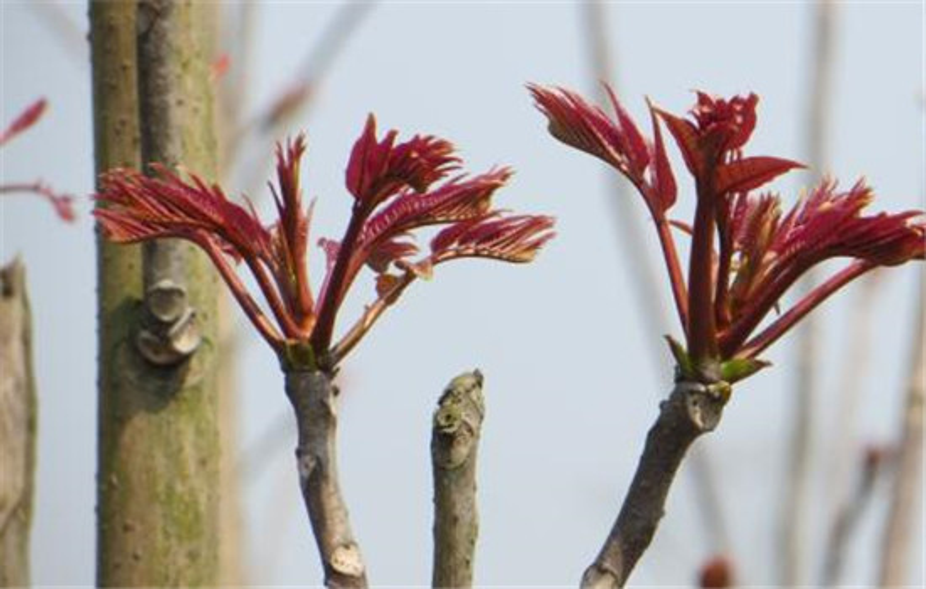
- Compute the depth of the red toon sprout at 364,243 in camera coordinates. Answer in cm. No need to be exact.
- roughly 87 centimeters
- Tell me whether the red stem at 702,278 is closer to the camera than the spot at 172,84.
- yes
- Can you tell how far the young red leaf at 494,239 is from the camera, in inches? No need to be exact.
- roughly 35 inches
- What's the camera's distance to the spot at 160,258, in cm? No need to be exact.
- roughly 112 centimeters
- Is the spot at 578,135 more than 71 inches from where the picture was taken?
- no
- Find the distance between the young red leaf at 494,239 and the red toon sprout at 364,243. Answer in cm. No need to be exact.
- roughly 5 centimeters
